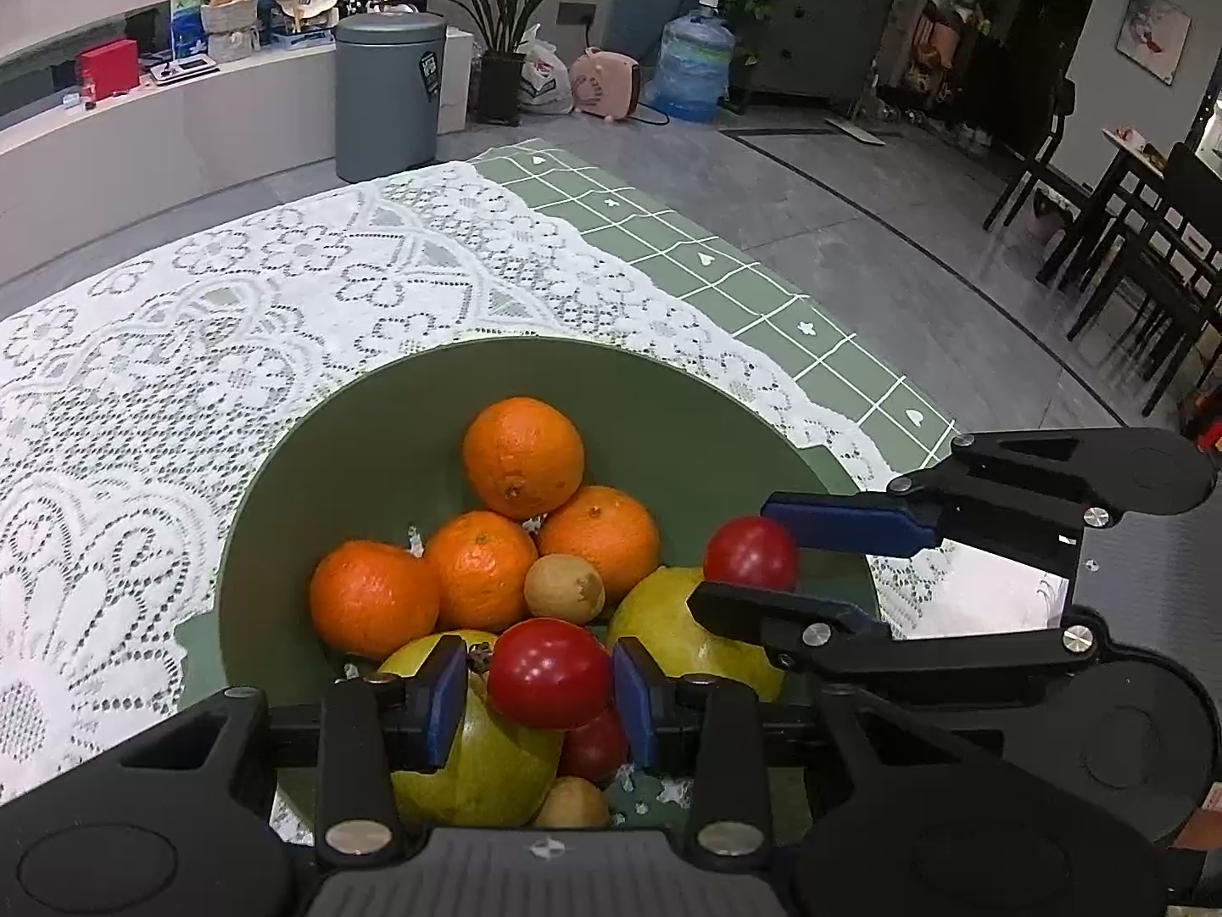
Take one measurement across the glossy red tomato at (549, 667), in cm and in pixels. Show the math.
Real size ≈ 2.7 cm
Endpoints: (546, 729), (553, 618)
Size in pixels = √((553 − 546)² + (729 − 618)²) = 111 px
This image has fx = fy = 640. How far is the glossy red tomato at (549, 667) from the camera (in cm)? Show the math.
Depth = focal length × real size / size in pixels = 640 × 2.7 / 111 = 15.6 cm
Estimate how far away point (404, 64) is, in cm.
108.9
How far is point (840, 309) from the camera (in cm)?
128.4
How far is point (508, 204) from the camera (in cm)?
46.4
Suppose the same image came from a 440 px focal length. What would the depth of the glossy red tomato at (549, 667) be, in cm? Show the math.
Depth = focal length × real size / size in pixels = 440 × 2.7 / 111 = 10.7 cm
